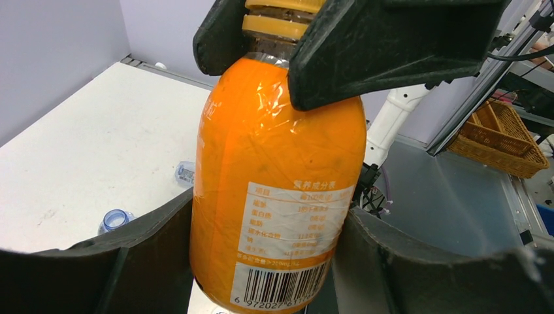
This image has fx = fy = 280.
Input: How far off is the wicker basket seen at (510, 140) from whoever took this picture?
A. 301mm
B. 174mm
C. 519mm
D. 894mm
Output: D. 894mm
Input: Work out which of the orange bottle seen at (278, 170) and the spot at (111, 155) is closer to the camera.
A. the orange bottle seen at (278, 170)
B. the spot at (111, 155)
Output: A. the orange bottle seen at (278, 170)
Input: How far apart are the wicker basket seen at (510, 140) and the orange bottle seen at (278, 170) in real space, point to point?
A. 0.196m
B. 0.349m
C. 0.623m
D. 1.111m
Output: D. 1.111m
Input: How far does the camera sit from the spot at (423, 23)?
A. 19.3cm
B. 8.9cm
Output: B. 8.9cm
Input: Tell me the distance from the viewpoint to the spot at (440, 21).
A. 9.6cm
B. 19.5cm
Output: A. 9.6cm
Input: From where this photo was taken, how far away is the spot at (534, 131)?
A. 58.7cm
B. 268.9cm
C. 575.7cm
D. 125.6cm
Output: D. 125.6cm
